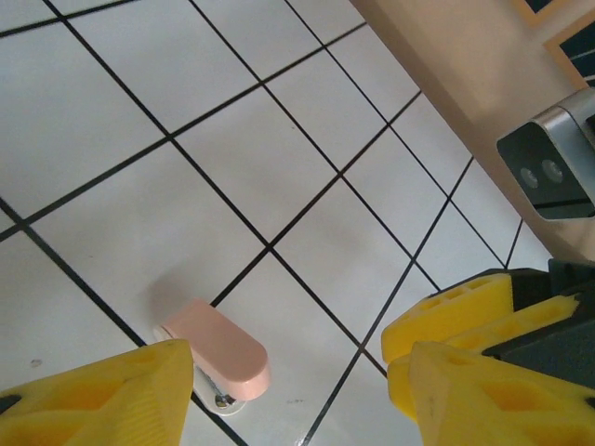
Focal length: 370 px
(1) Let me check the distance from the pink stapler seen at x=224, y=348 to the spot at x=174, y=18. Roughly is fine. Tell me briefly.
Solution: ~250mm
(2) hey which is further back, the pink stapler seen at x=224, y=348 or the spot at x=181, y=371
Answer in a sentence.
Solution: The pink stapler seen at x=224, y=348 is the farther one.
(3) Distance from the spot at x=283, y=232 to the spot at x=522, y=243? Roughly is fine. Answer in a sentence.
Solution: I'd say 320mm.
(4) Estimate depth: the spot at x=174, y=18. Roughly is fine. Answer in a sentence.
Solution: The spot at x=174, y=18 sits about 280mm away.
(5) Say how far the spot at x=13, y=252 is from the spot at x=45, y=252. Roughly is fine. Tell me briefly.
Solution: About 13mm, straight-line.
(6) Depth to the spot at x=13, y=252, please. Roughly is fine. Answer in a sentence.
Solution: The depth is 182mm.
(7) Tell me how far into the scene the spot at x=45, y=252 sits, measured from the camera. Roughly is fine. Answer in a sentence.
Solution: It's 189mm away.
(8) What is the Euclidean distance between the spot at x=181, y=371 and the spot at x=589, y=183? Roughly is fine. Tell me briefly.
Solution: Estimated: 140mm.
